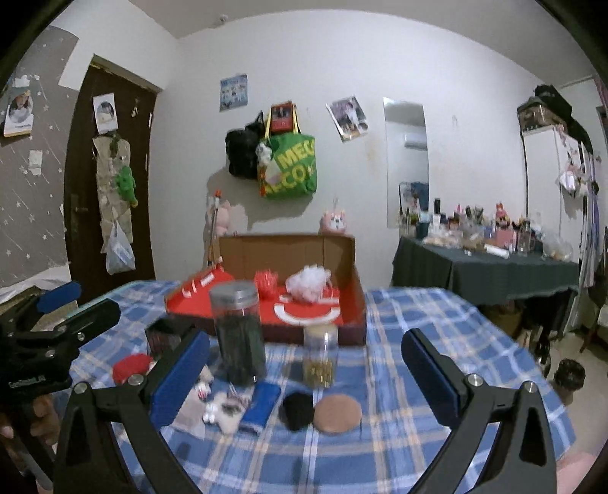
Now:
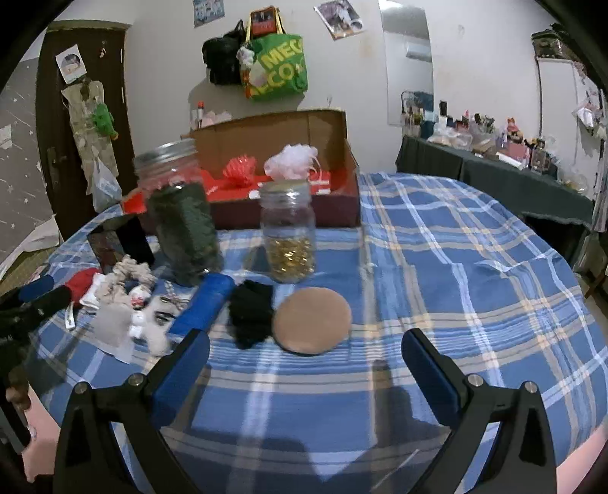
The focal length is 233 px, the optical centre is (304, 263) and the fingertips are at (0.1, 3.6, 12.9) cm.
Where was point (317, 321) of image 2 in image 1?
[340, 415]
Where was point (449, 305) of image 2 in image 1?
[424, 402]
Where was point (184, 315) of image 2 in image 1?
[252, 412]
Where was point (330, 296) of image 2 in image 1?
[347, 400]
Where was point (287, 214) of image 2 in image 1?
[323, 349]
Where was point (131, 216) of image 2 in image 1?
[187, 322]
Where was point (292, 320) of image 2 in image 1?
[325, 415]
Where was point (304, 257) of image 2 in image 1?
[329, 374]
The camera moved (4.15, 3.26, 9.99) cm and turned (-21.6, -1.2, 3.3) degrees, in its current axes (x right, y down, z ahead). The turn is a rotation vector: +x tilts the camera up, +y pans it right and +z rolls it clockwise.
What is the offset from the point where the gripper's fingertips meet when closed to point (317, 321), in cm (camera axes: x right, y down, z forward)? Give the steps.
Match in image 1: (340, 415)
Lens distortion: too large to triangulate
Depth ≈ 14.8 cm
Right of the camera = (x - centre x) · depth / focal length = (317 - 304) · 14.8 / 233 = 0.8 cm
Down from the camera = (y - centre y) · depth / focal length = (321 - 263) · 14.8 / 233 = 3.7 cm
From the fingertips = (right, down, depth) - fingertips = (0.8, 3.7, 14.8) - (0.1, 3.6, 12.9) = (0.7, 0.1, 1.9) cm
If I closed now, would that point be between the fingertips? no
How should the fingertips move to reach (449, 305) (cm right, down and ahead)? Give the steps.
Match in image 1: (424, 402)
Lens distortion: too large to triangulate
Depth ≈ 15.1 cm
Right of the camera ≈ 11.0 cm
Down from the camera ≈ 3.2 cm
From the fingertips = (right, down, depth) - fingertips = (11.0, 3.2, 15.1) - (0.1, 3.6, 12.9) = (10.9, -0.4, 2.2) cm
If I closed now, would that point be between the fingertips? no
